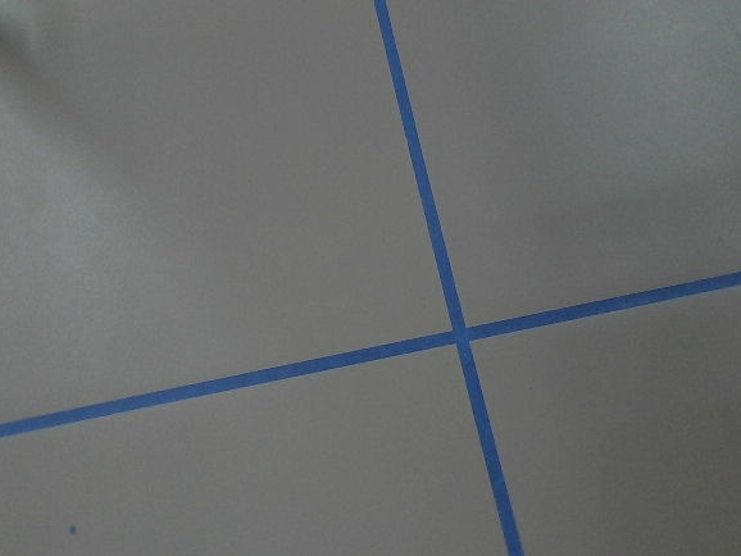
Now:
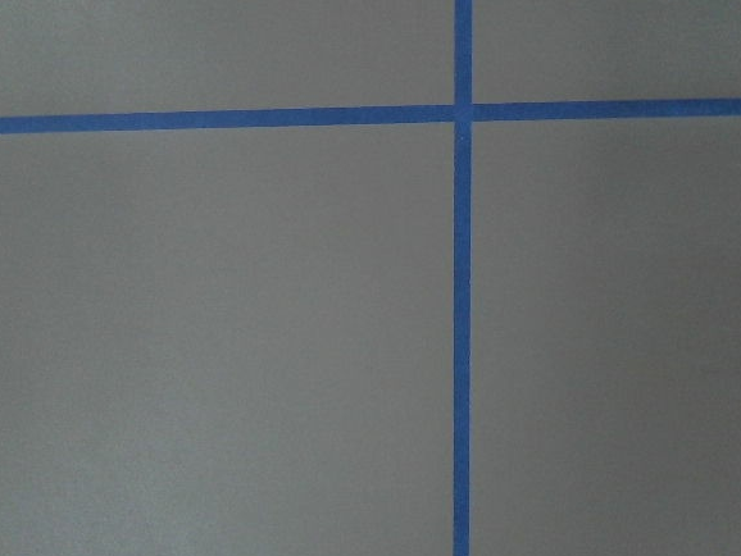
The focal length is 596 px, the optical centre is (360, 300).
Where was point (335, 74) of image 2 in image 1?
[356, 325]
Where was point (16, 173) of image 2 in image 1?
[106, 449]
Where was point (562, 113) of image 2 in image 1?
[537, 322]
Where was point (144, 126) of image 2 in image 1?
[210, 391]
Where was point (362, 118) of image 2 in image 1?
[383, 354]
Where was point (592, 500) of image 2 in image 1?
out of view
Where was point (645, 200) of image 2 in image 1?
[624, 375]
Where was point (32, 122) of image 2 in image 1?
[119, 404]
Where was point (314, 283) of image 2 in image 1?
[369, 498]
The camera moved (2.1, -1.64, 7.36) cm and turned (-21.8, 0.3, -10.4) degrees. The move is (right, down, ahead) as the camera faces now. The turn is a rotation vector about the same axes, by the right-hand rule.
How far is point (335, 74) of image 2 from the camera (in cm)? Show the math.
Match in image 1: (356, 325)
Lens distortion: small
Corrected for the turn = (356, 325) rotated by (21.8, -0.3, 10.4) degrees = (369, 90)
Disparity in x = 369 - 335 = 34 px
Pixels from centre = 369 - 360 = 9 px
Depth = (focal length × move right - pixels from centre × move ahead) / disparity = (596 × 2.1 - 9 × 7.36) / 34 = (1251.6 - 66.24) / 34 = 1185.36 / 34 = 34.9 cm
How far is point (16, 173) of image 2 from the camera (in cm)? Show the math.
Match in image 1: (106, 449)
Lens distortion: small
Corrected for the turn = (106, 449) rotated by (21.8, -0.3, 10.4) degrees = (102, 172)
Disparity in x = 102 - 16 = 86 px
Pixels from centre = 102 - 360 = -258 px
Depth = (focal length × move right - pixels from centre × move ahead) / disparity = (596 × 2.1 - (-258) × 7.36) / 86 = (1251.6 - (-1898.88)) / 86 = 3150.48 / 86 = 36.6 cm
